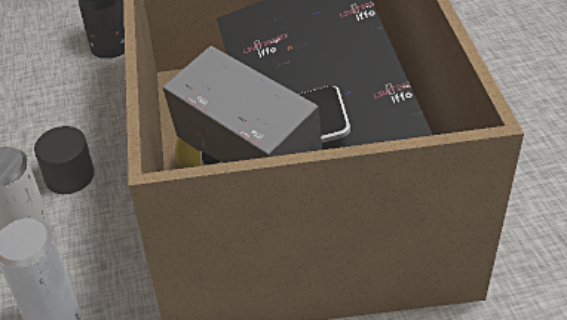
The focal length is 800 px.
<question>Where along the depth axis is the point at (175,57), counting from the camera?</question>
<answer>The depth is 101.6 centimeters.</answer>
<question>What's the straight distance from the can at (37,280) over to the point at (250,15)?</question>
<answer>They're about 36.4 centimeters apart.</answer>
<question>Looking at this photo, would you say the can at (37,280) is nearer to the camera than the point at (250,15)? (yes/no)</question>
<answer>Yes.</answer>
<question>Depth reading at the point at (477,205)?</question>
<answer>68.8 centimeters, roughly.</answer>
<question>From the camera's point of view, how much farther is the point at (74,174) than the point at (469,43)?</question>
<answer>Just about 16.7 centimeters.</answer>
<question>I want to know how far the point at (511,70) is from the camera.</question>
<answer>Looks like 101.3 centimeters.</answer>
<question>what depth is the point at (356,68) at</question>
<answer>It's about 80.2 centimeters away.</answer>
